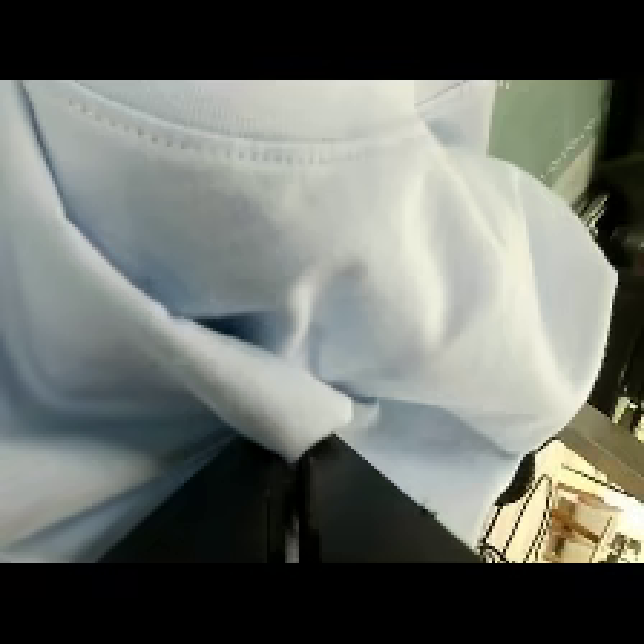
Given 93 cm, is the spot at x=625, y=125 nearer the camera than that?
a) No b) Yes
b
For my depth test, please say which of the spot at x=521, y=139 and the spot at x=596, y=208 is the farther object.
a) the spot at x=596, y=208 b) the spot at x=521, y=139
a
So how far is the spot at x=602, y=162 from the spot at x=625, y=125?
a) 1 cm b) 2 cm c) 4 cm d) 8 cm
c
